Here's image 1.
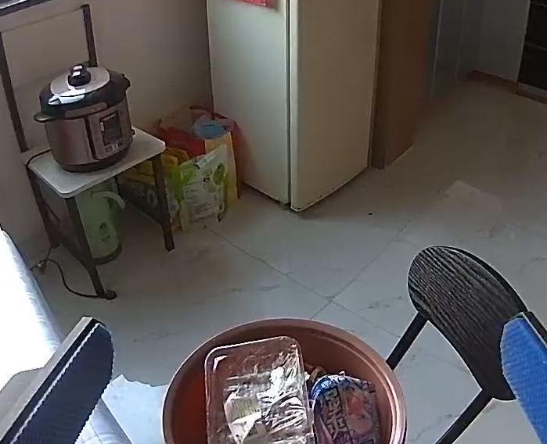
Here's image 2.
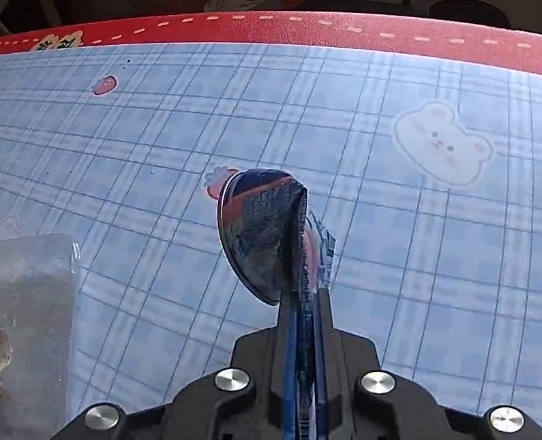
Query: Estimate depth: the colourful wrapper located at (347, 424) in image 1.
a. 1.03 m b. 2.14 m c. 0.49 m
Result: c
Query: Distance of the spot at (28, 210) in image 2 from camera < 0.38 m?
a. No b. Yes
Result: b
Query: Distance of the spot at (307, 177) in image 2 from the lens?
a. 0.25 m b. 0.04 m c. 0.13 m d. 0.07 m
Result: a
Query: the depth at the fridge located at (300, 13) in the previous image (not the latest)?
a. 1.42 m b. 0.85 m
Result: a
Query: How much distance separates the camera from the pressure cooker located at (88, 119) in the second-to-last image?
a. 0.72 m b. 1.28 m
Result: b
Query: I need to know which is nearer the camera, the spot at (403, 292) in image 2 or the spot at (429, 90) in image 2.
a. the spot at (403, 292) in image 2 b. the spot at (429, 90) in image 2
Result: a
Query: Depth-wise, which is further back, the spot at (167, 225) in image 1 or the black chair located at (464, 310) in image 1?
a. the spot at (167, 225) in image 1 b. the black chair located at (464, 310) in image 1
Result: a
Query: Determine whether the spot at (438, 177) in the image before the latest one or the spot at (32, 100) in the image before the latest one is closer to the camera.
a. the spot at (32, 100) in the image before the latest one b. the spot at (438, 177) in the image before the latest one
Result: a
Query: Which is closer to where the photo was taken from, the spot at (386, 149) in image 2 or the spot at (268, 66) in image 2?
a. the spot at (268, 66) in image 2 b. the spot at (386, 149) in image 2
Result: b
